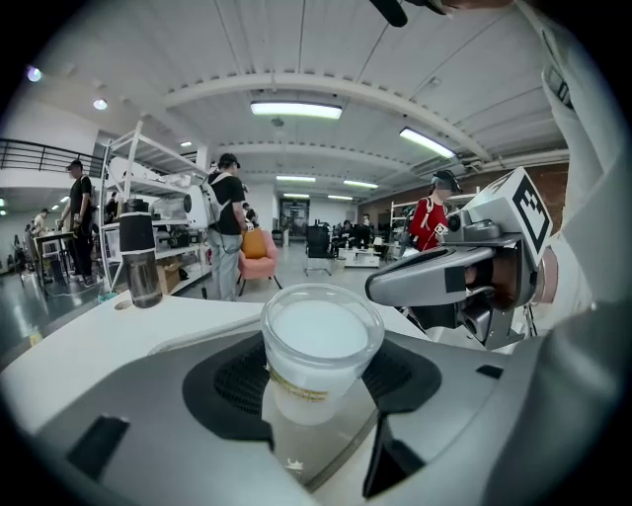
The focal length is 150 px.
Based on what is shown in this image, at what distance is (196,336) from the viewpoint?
197mm

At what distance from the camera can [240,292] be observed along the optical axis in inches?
75.68

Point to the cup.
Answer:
(321,341)

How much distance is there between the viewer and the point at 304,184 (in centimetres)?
489.6

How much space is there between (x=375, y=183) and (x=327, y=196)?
1.748 m

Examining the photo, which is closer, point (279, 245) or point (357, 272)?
point (357, 272)

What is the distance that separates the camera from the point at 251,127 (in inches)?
90.26

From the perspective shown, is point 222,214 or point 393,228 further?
point 393,228

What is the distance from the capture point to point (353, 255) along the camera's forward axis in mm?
3657

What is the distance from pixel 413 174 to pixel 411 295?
4863mm

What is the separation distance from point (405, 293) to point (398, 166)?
4599mm

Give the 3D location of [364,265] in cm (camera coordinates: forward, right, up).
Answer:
(371.3, 128.2, -25.8)

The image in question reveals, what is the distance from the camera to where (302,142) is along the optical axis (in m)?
2.958

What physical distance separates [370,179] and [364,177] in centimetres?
22.8

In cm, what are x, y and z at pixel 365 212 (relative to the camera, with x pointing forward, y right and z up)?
(519.2, 186.4, 154.6)

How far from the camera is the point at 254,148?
2937mm

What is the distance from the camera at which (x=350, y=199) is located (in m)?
5.083

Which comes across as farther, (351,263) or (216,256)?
(351,263)
